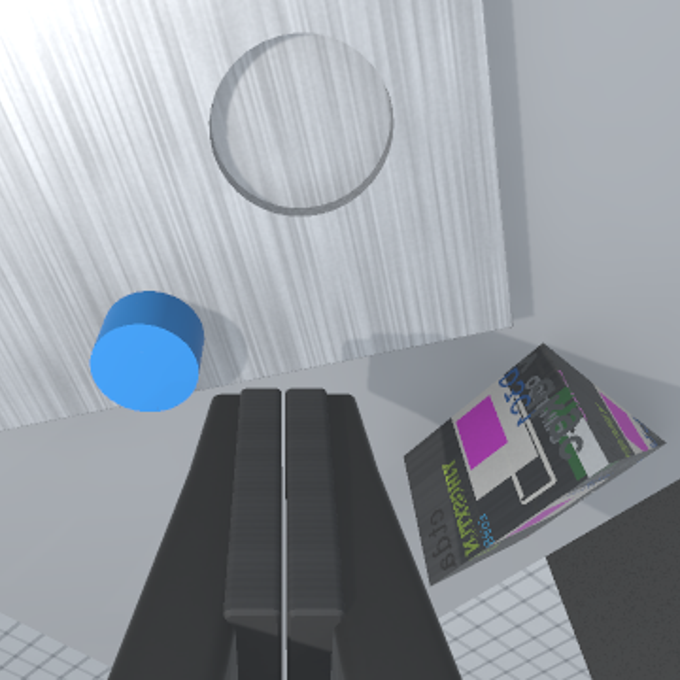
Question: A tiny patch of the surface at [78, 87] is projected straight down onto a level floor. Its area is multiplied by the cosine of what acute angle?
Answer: ~0 deg.

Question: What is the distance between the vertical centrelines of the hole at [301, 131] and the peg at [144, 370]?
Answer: ~5.3 cm.

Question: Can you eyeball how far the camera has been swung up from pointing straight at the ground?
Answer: ~34 deg.

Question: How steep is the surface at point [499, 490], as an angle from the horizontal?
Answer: ~90 deg.

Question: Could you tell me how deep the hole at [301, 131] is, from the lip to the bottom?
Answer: ~0.4 cm.

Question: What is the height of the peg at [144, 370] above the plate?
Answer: ~1.3 cm.

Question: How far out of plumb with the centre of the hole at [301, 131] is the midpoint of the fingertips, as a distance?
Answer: ~4.2 cm.

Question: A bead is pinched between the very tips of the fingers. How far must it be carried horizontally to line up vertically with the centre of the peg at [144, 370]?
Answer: ~2.7 cm.

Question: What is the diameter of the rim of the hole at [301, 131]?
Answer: ~3.3 cm.

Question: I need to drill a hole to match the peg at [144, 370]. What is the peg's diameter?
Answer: ~2.1 cm.

